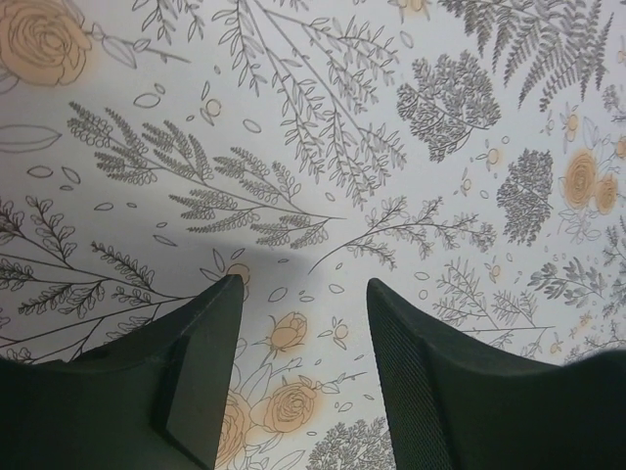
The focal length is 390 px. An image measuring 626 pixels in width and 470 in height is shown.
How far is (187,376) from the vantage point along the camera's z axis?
83mm

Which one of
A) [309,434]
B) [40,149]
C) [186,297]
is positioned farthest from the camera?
[309,434]

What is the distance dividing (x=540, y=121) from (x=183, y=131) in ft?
0.714

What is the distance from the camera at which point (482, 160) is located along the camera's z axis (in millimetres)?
219

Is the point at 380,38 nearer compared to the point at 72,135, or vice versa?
the point at 72,135

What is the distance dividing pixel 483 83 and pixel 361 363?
16.6 centimetres

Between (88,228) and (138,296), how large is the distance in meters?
0.030

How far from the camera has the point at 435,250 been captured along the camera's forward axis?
213 millimetres

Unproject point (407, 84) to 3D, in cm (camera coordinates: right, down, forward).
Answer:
(5.0, -7.5, 18.5)

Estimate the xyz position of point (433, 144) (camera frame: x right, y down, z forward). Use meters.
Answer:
(0.067, -0.049, 0.200)

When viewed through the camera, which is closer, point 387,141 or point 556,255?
point 387,141

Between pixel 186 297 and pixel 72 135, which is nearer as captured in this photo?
pixel 72 135

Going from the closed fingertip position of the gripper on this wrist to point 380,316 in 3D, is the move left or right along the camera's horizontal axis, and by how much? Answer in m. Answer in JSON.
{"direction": "right", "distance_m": 0.024}

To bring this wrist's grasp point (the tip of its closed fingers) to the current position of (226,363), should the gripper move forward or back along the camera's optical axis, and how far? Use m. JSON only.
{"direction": "back", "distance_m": 0.027}

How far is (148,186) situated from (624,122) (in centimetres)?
33.6

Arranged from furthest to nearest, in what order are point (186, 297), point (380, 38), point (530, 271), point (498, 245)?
point (530, 271)
point (498, 245)
point (380, 38)
point (186, 297)

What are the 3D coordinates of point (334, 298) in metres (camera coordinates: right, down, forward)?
(0.014, 0.029, 0.187)

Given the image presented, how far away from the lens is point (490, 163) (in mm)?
222

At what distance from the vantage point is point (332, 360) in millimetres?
193

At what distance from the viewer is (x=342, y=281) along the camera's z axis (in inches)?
7.38

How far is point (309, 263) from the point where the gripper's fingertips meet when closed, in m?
0.028

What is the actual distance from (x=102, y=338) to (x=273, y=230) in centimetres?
7.8

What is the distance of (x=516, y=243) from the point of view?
0.812 ft

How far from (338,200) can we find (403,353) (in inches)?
3.91

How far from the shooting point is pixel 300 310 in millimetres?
179

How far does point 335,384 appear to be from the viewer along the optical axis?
196mm

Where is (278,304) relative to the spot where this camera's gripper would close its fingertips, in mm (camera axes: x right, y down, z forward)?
(-11, 11, 24)
